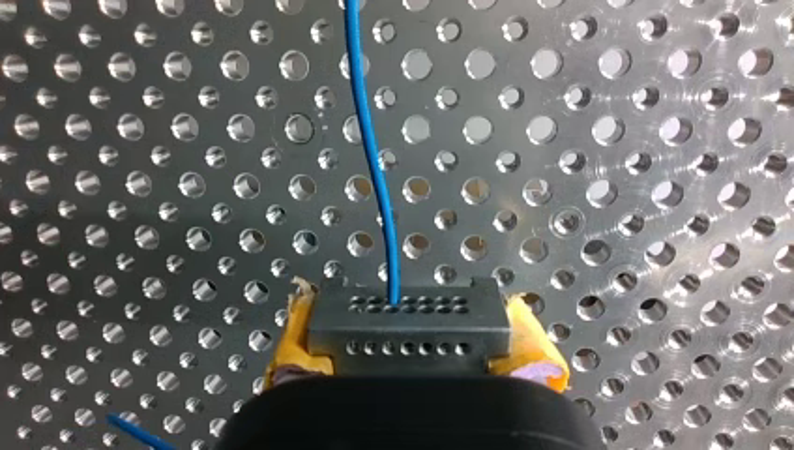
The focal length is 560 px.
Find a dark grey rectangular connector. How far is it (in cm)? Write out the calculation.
Position in the image: (437, 334)
Edge pixels: (309, 326), (508, 326)
Span in the image = 508 - 309 = 199 px
True span ≈ 4.4 cm
Distance from the camera = focal length × true span / span in the image = 560 × 4.4 / 199 = 12.4 cm
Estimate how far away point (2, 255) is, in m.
0.220
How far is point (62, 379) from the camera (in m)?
0.234
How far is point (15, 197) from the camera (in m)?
0.212
